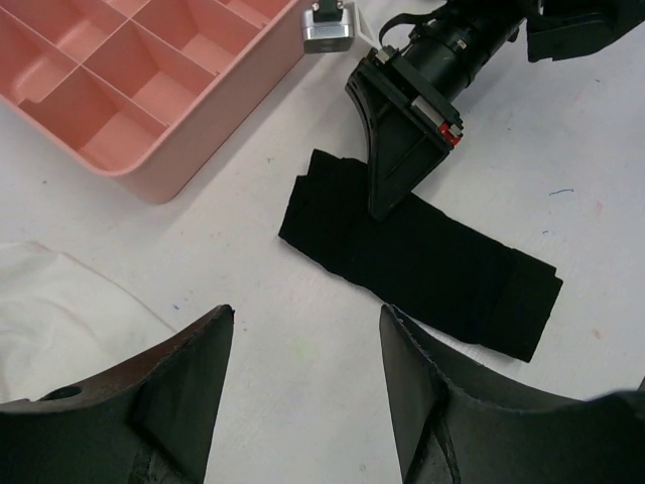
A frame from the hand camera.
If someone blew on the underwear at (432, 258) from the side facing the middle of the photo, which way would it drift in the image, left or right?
right
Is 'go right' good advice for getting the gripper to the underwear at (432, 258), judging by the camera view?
yes
